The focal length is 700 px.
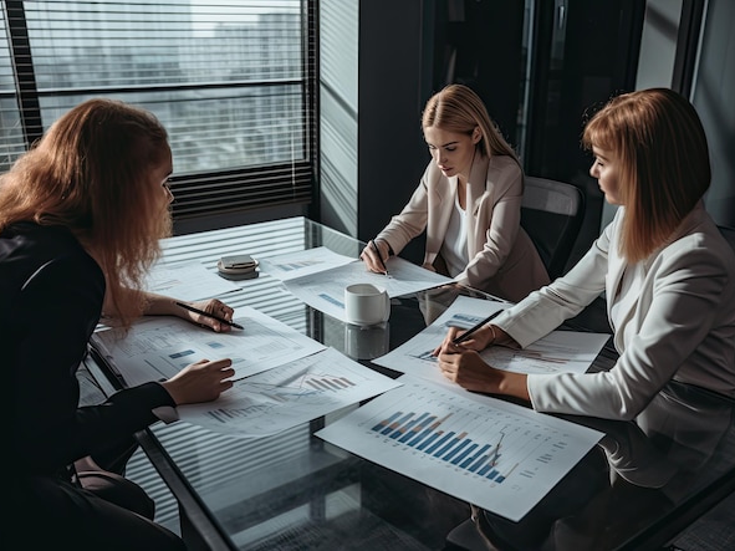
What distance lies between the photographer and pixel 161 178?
3.81ft

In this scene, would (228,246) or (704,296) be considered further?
(228,246)

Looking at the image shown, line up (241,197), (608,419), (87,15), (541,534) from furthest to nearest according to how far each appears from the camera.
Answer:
(241,197), (87,15), (608,419), (541,534)

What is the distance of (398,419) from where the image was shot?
1.06m

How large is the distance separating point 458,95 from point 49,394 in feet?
4.70

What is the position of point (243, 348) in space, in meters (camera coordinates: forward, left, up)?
(1.33, 0.24, -0.14)

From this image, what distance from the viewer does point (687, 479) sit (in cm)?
93

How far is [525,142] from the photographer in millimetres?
3240

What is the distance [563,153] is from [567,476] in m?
2.46

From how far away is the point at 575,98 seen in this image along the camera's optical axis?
307 centimetres

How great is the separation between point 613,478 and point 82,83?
2333 mm

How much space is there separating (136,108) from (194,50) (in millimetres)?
1729

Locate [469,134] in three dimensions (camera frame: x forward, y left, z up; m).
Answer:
(2.04, -0.30, 0.41)

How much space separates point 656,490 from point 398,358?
1.67 feet

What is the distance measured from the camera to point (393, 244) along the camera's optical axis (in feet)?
6.63

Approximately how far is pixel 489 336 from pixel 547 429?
12.8 inches

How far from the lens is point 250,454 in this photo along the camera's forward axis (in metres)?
0.98

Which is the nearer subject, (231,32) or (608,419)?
(608,419)

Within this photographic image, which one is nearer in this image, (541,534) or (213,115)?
(541,534)

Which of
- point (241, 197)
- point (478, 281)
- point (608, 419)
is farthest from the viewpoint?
point (241, 197)

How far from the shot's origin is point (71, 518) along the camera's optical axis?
1000 mm

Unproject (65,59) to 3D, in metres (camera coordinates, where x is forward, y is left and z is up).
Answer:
(2.49, 1.08, 0.78)

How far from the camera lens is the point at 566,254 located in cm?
197
